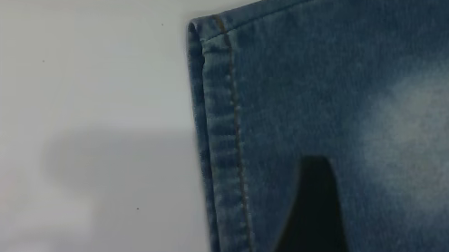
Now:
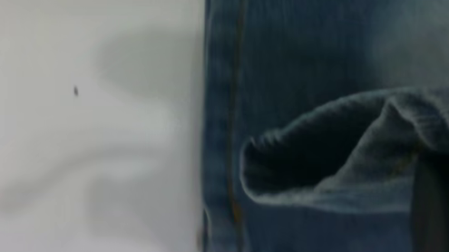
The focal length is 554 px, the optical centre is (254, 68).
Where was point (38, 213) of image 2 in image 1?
out of view
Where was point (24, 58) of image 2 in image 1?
out of view
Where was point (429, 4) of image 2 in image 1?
out of view
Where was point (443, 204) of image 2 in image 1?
on the gripper
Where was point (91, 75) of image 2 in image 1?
out of view
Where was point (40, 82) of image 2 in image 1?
out of view
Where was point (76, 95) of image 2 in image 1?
out of view
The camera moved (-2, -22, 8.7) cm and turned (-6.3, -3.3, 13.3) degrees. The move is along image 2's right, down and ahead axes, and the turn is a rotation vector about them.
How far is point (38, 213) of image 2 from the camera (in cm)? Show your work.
In image 1: out of view, so can't triangulate
Depth ~ 23.4 cm
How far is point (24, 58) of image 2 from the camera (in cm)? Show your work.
In image 1: out of view, so can't triangulate
Depth ~ 24.7 cm
